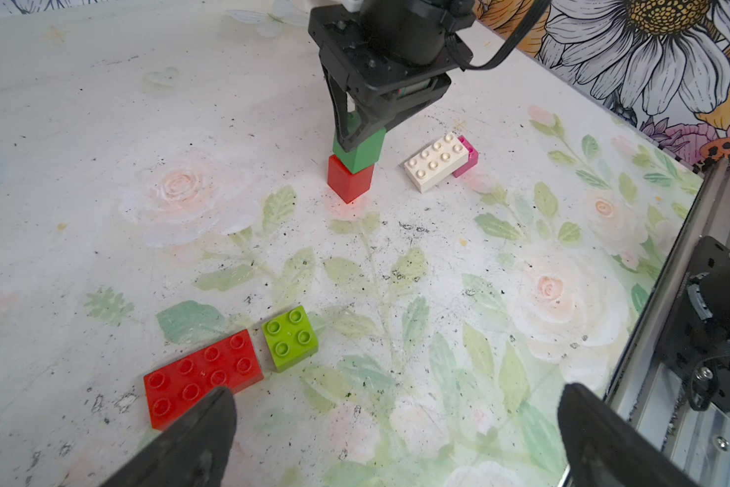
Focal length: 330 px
Question: Between saying the long red brick located at column 201, row 375 is on the photo's right and saying it is on the photo's left, which is accurate, the second or the first?
Answer: the second

Question: With y measured upward from the image's bottom edge, which of the long red brick located at column 201, row 375 or the green brick located at column 363, row 155 comes first when sorting by y ascending?
Answer: the long red brick

Question: Which piece, left or right, would the red cube located at column 348, row 181 land in if the picture were sliced top to bottom at a point between the red cube located at column 348, row 181 and the long red brick located at column 201, row 375?
Answer: right

Question: Reading this photo right to left, which comes first, the red cube located at column 348, row 181 or the pink brick located at column 466, row 160?
Answer: the pink brick

